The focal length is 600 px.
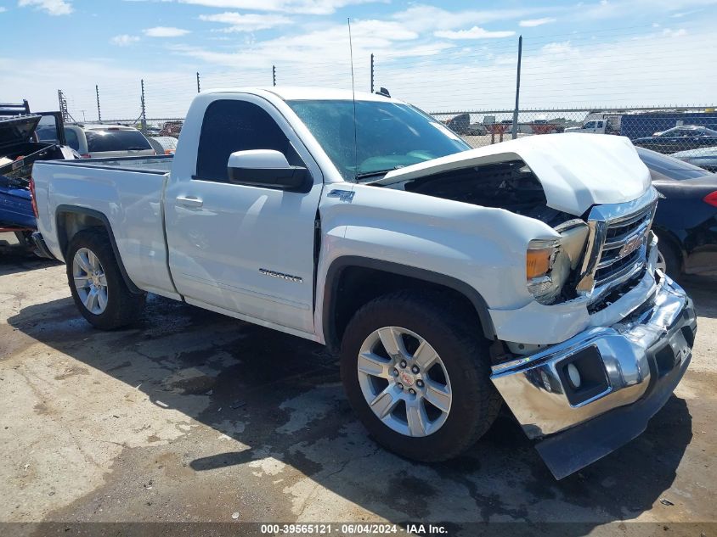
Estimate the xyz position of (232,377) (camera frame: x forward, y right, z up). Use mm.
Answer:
(4339, -912, -792)

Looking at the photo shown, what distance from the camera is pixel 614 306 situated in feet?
10.00

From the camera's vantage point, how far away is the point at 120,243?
480cm

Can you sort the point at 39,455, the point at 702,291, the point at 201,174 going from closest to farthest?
the point at 39,455 → the point at 201,174 → the point at 702,291

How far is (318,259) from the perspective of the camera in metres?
3.37

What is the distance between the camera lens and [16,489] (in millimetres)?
3067

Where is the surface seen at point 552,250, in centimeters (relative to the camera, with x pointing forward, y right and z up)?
(272, 88, 8)

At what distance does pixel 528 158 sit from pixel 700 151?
28.4 ft

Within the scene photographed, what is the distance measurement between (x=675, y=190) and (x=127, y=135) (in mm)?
9931

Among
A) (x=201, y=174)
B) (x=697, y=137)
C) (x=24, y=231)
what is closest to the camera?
(x=201, y=174)

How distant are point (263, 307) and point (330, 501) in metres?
1.36

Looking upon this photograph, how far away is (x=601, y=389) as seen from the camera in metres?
2.67

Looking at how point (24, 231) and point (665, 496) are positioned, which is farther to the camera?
point (24, 231)

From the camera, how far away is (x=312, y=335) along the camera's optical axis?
3.60 meters

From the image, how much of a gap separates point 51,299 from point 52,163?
5.80ft

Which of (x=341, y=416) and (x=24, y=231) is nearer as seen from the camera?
(x=341, y=416)

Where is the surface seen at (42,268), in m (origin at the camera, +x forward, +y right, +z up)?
(7.96, -4.20, 0.00)

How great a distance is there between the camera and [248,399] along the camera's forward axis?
4.00m

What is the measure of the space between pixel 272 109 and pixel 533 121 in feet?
34.7

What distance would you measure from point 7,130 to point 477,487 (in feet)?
27.7

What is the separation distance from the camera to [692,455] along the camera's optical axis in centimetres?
324

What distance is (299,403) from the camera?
3.93m

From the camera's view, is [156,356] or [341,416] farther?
[156,356]
